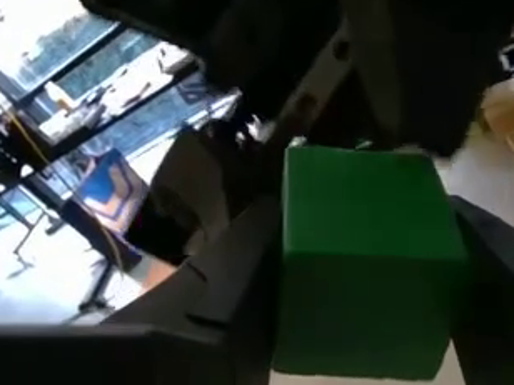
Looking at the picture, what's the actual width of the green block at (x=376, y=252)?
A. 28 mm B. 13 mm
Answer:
A
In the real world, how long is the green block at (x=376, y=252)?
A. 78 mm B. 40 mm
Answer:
B
